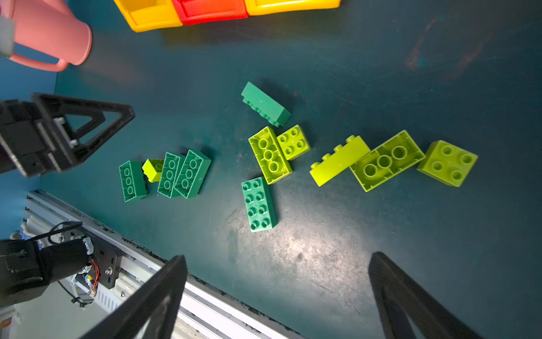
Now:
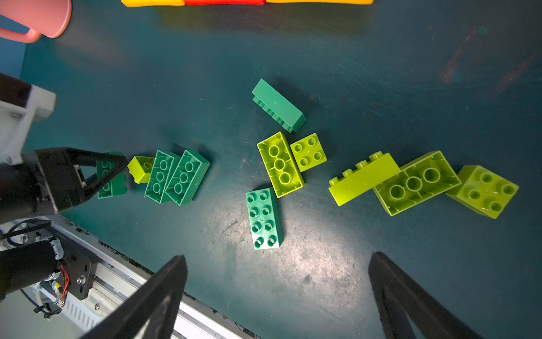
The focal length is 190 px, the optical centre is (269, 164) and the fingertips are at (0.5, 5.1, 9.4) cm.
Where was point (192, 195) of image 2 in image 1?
[197, 189]
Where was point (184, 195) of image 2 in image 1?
[190, 189]
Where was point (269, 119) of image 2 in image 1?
[258, 117]
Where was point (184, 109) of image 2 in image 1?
[188, 115]
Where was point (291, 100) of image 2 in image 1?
[274, 97]
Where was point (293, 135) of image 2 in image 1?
[280, 128]
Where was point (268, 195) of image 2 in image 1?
[260, 183]
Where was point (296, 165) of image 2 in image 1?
[283, 154]
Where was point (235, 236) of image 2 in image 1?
[236, 223]
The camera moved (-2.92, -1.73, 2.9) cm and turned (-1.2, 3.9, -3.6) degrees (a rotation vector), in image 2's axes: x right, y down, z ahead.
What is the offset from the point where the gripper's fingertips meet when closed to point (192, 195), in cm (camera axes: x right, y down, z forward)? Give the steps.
Same point in image 1: (197, 189)
Lens distortion: small
Without the rotation = (197, 189) rotated by (1.2, -3.9, 3.6) degrees = (181, 181)
Parallax in y = 181 − 195 = -14 px
Pixels from centre = 181 − 164 = 17 px
Depth = (focal length × move down − pixels from centre × move ahead) / parallax = (190 × (-1.73) − 17 × 2.9) / (-14) = (-328.7 − 49.3) / (-14) = -378 / (-14) = 27.0 cm
Right of the camera ≈ -10.9 cm
Down from the camera ≈ 4.1 cm
From the fingertips = (right, down, depth) − fingertips = (-10.9, 4.1, 27.0) − (0.5, 5.1, 9.4) = (-11.4, -1.0, 17.6) cm
Between the fingers? no
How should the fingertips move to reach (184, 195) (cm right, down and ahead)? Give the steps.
Same point in image 1: (190, 189)
Lens distortion: small
Without the rotation = (190, 189) rotated by (1.2, -3.9, 3.6) degrees = (173, 180)
Parallax in y = 180 − 195 = -15 px
Pixels from centre = 180 − 164 = 16 px
Depth = (focal length × move down − pixels from centre × move ahead) / parallax = (190 × (-1.73) − 16 × 2.9) / (-15) = (-328.7 − 46.4) / (-15) = -375.1 / (-15) = 25.0 cm
Right of the camera ≈ -11.1 cm
Down from the camera ≈ 3.8 cm
From the fingertips = (right, down, depth) − fingertips = (-11.1, 3.8, 25.0) − (0.5, 5.1, 9.4) = (-11.6, -1.3, 15.6) cm
Between the fingers? no
